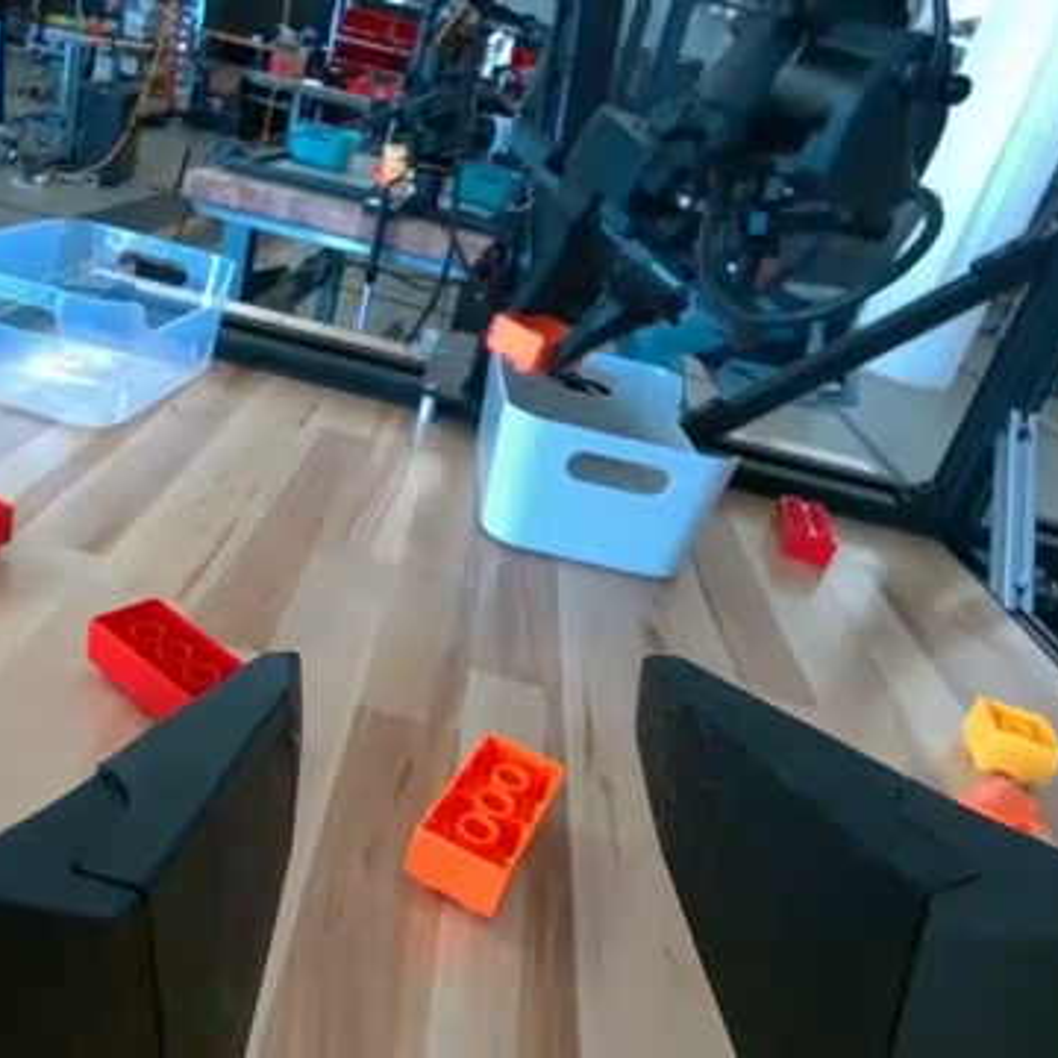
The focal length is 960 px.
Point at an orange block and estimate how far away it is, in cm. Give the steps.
Position in the image: (486, 818)
Edge pixels: (438, 798), (527, 844)
Span in the image = √((527 − 438)² + (844 − 798)²) = 100 px
Physical span ≈ 3.3 cm
Distance from the camera = focal length × physical span ÷ span in the image = 960 × 3.3 ÷ 100 = 31.7 cm
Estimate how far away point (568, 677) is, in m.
0.441
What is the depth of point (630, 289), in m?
0.557
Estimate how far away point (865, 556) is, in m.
0.675
